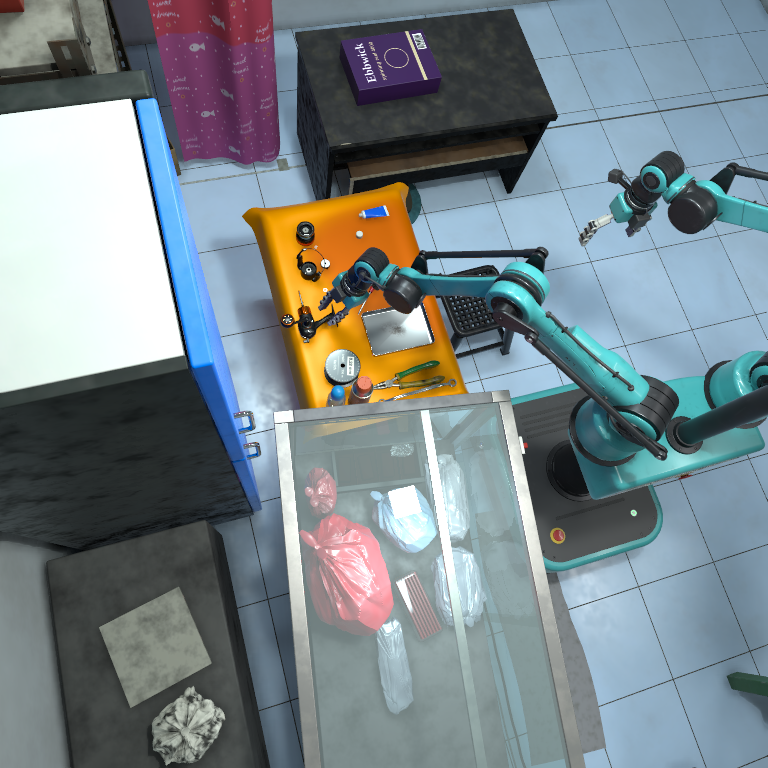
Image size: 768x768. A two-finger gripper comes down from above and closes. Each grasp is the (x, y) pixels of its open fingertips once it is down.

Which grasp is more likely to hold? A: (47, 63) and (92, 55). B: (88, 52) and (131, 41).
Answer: A

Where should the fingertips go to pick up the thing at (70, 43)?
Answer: [[49, 63], [90, 55]]

